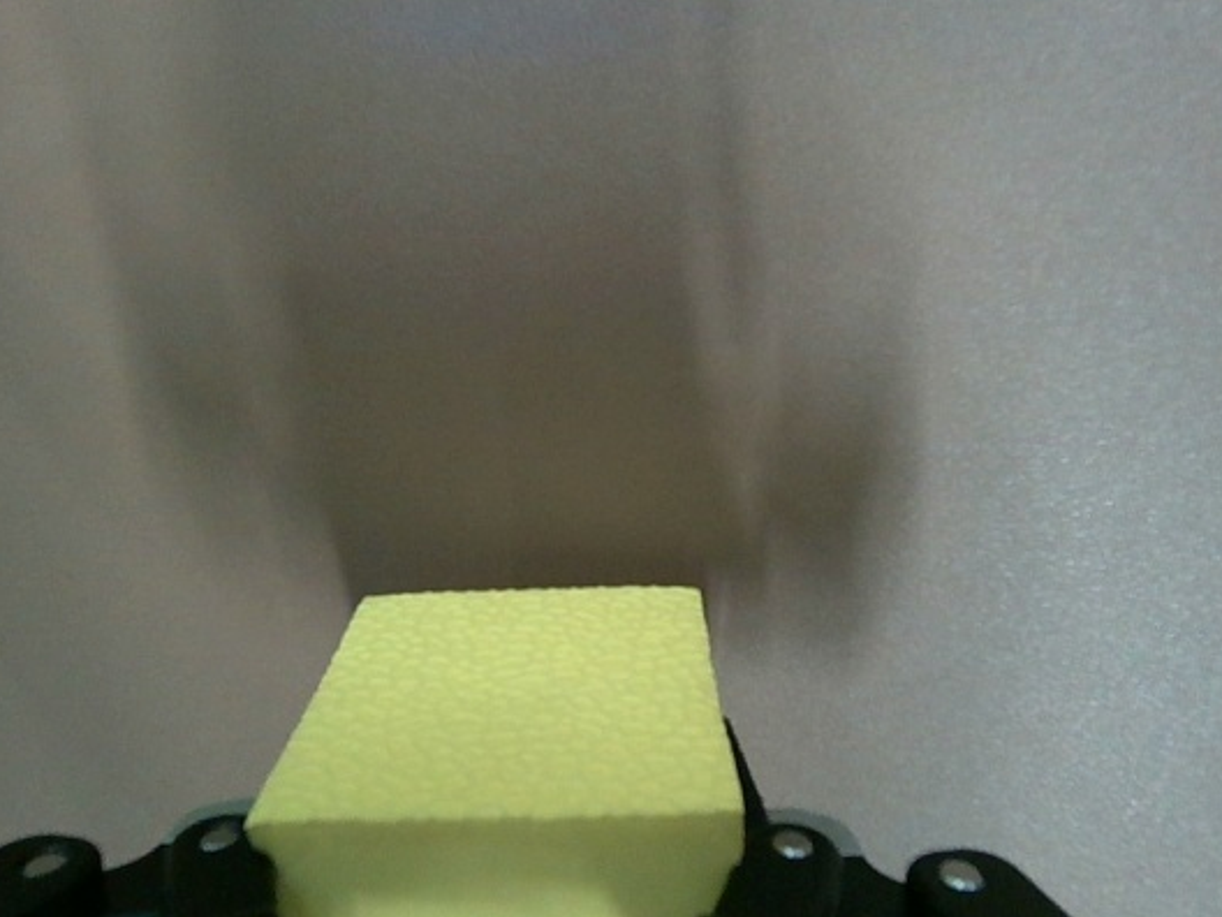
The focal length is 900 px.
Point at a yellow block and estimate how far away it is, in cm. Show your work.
Pixel: (496, 809)
Endpoints: (262, 790), (739, 790)
Span in the image = 739 - 262 = 477 px
Actual span ≈ 5.7 cm
Distance from the camera = focal length * actual span / span in the image = 900 * 5.7 / 477 = 10.8 cm
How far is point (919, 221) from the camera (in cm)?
14.0
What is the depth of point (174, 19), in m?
0.166
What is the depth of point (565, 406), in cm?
16.4
